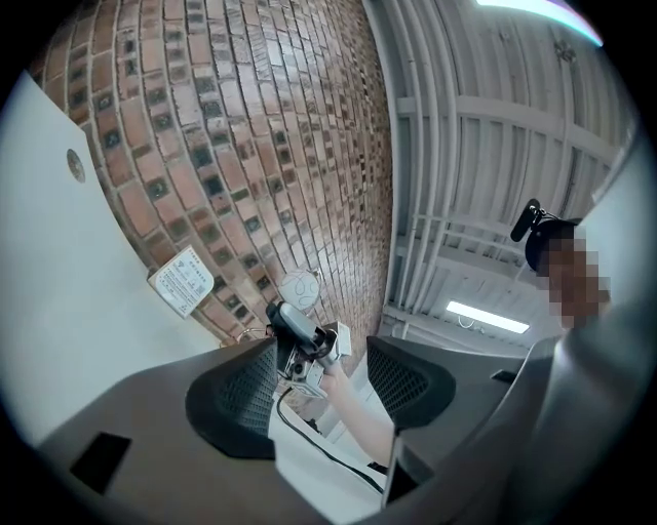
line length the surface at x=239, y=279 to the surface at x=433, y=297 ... 126.3 in
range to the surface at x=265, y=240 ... 18.9 in
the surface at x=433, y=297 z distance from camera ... 101.1 in
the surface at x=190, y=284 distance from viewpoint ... 10.9 in
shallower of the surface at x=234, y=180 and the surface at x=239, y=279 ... the surface at x=234, y=180
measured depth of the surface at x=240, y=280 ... 17.6 in
